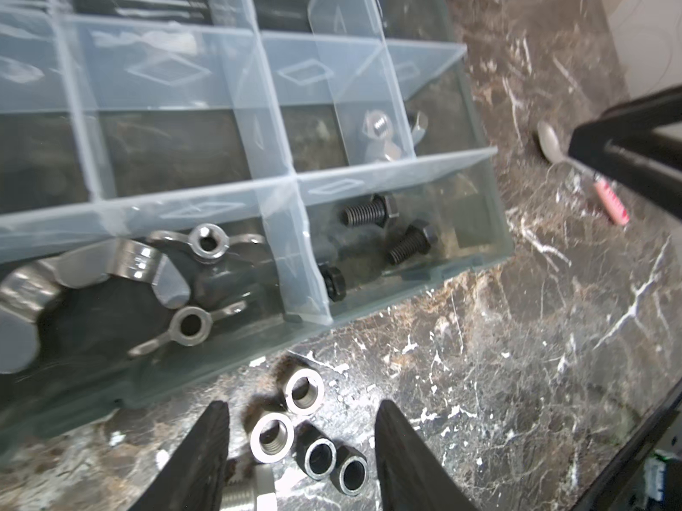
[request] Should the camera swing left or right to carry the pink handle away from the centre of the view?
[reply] left
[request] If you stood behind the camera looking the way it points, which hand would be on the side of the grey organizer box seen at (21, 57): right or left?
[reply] left
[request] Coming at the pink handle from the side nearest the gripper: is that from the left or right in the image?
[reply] left
